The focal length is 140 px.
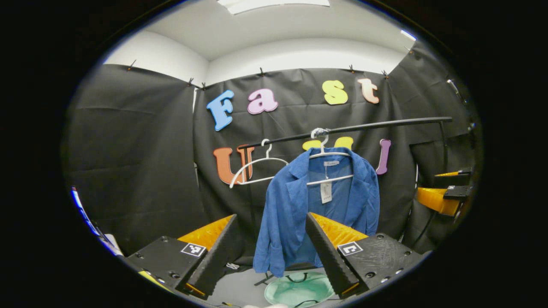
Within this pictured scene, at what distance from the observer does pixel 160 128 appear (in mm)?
653

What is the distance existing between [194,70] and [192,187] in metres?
1.69

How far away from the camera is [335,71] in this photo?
0.80 meters

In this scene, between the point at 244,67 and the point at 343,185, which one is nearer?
the point at 343,185

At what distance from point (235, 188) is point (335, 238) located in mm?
915

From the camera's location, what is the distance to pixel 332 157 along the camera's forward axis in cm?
41.1

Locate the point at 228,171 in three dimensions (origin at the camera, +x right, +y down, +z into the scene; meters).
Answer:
(-0.313, 0.113, 0.917)

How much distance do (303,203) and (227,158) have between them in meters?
0.71

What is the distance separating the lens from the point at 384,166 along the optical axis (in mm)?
694

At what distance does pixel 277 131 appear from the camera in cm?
87.4

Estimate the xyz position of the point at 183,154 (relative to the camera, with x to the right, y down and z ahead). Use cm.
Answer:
(-62.3, -2.3, 80.4)

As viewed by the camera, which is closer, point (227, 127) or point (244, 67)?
point (227, 127)

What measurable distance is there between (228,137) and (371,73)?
131.9 centimetres

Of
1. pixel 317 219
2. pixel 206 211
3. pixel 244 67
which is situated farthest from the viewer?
pixel 244 67

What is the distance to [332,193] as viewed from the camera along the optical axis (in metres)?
0.42

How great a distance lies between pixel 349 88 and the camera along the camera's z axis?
30.43 inches

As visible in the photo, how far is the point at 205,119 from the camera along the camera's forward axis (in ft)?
3.07

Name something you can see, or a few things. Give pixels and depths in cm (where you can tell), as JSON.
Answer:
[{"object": "black horizontal metal rail", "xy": [364, 127], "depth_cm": 31.0}, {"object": "white wire hanger", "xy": [331, 154]}, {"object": "round pale green laundry hamper", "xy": [297, 290]}, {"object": "blue textured jacket", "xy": [317, 205], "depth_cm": 42.7}, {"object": "empty white hanger", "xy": [257, 169]}]
